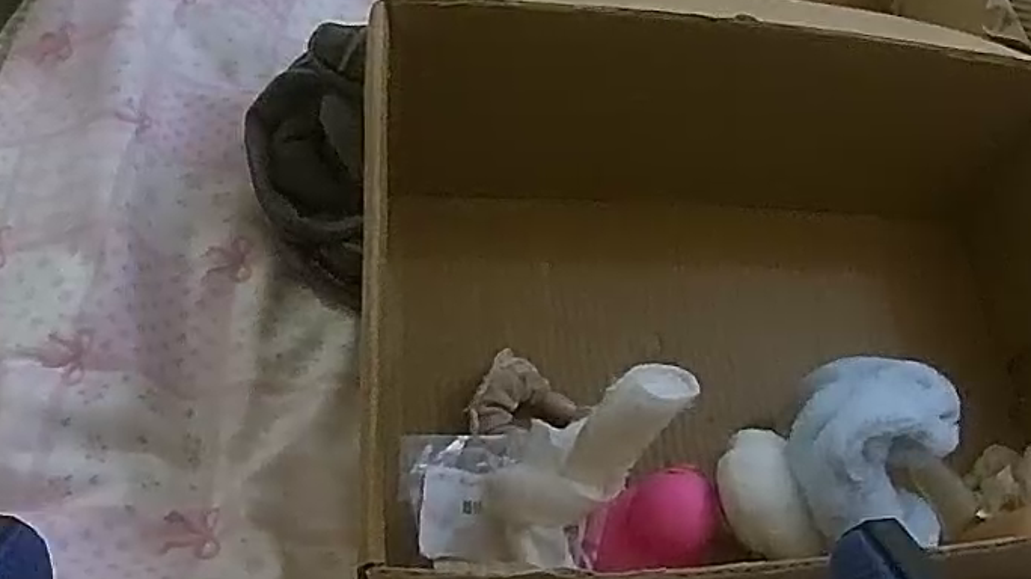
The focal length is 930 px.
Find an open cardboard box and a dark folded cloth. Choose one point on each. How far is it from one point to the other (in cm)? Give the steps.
Open cardboard box: pixel (752, 127), depth: about 34.4 cm
Dark folded cloth: pixel (308, 157), depth: about 39.4 cm
Difference in the image plane: about 17.8 cm
Depth difference = 39.4 - 34.4 = 5.0 cm
Straight-line distance = sqrt(difference in the image plane^2 + depth difference^2) = sqrt(17.8^2 + 5.0^2) = 18.5 cm
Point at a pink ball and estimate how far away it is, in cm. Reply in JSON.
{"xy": [662, 514], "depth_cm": 27.1}
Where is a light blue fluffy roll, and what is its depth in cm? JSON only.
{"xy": [881, 439], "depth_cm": 25.2}
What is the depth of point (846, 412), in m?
0.260
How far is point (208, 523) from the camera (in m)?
0.301
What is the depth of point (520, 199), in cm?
38.0
